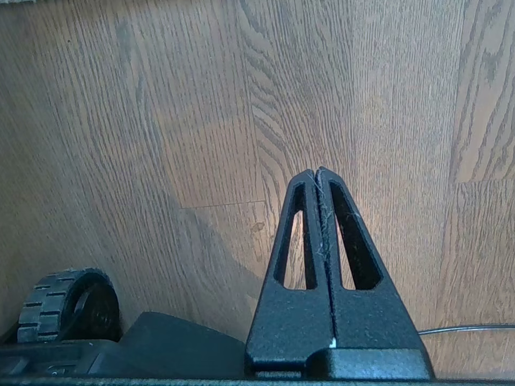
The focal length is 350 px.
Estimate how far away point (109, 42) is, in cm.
39.7
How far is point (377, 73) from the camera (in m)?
0.405
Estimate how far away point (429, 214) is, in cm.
47.7
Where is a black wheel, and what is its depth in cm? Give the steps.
Location: (70, 310)
Edge pixels: (23, 306), (118, 303)
Span in the image = √((118 - 23)² + (306 - 303)²) = 95 px
Actual span ≈ 12.4 cm
Distance from the camera = focal length × actual span / span in the image = 350 × 12.4 / 95 = 45.7 cm
